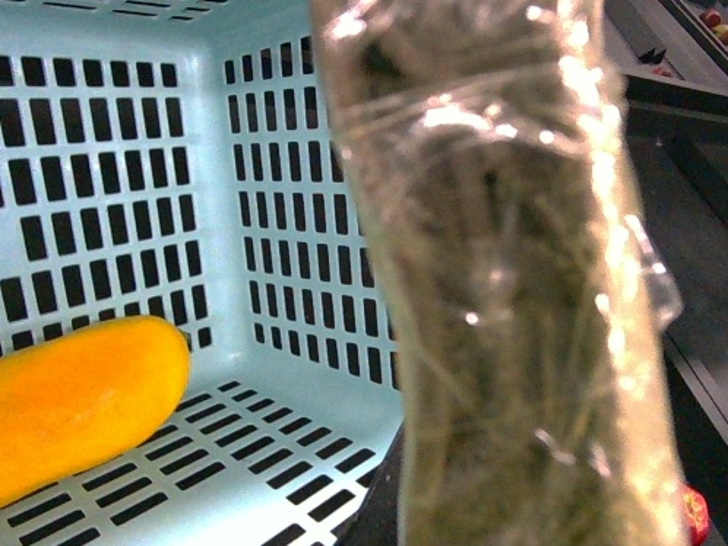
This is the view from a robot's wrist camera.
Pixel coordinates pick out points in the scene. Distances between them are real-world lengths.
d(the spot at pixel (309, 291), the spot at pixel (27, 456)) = 15 centimeters
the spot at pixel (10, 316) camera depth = 28 centimeters
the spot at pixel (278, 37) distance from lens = 28 centimeters
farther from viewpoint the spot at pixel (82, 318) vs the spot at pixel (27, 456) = the spot at pixel (82, 318)
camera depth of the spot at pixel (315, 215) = 30 centimeters
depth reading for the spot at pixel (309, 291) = 32 centimeters
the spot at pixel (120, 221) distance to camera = 31 centimeters
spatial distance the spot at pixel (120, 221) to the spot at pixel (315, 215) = 10 centimeters
